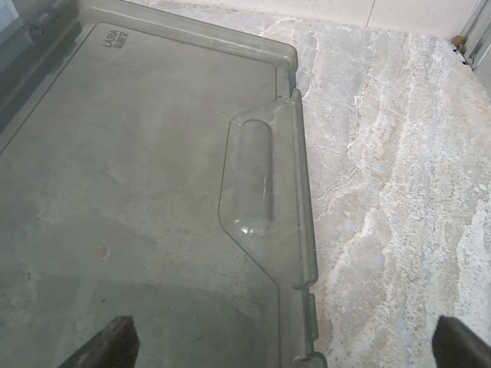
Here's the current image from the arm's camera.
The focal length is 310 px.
Q: Tell me the sideways offset of the grey organizer box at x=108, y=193 relative to the end effector. Use inches. Reply in plain English.
A: It comes to 4.3 in left.
Q: Still short of the grey organizer box after the jaws advance 2.3 in straight ahead?
A: Yes.
